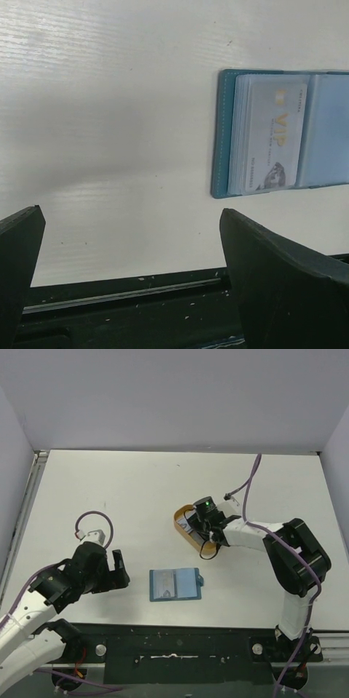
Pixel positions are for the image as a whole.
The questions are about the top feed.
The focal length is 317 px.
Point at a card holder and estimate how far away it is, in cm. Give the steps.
Location: (295, 131)
Endpoints: (307, 188), (309, 71)
Apparent span = sqrt((309 - 307)^2 + (188 - 71)^2) = 117 px
True span ≈ 10.0 cm
Depth = focal length * true span / apparent span = 317 * 10.0 / 117 = 27.1 cm
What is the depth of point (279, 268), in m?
0.084
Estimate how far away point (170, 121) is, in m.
0.239
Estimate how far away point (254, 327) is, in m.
0.103
